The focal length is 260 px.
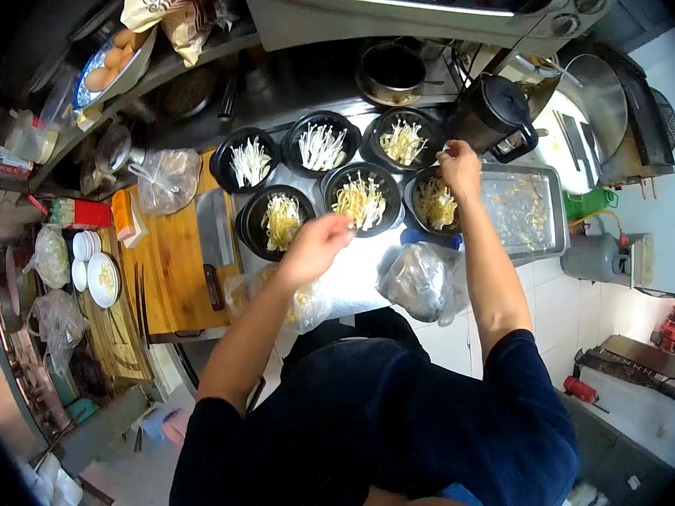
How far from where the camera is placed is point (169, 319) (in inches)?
24.86

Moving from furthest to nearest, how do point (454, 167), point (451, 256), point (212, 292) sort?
1. point (212, 292)
2. point (451, 256)
3. point (454, 167)

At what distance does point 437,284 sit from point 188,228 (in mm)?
639

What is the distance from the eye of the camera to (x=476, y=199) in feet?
1.33

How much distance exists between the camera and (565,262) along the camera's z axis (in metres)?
1.48

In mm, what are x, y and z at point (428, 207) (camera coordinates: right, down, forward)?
(223, -111, 605)

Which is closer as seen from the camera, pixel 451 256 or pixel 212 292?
pixel 451 256

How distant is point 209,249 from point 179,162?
241 mm

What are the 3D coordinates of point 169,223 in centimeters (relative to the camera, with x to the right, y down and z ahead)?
(-48.3, -8.3, 62.7)

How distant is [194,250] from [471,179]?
26.39 inches

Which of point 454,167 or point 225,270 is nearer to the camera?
point 454,167

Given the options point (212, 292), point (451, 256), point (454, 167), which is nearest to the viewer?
point (454, 167)

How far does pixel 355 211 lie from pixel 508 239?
470mm

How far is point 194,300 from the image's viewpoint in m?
0.62

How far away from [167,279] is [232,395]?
470mm

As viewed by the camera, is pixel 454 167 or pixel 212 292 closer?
pixel 454 167

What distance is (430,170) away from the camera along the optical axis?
0.61 m

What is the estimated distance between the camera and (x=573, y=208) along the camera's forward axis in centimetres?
128.6

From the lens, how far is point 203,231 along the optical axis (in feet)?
2.08

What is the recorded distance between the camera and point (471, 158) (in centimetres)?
42.0

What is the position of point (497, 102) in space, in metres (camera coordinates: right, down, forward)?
(0.336, -0.321, 0.404)

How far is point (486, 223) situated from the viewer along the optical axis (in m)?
0.39

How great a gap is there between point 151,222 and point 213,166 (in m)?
0.28
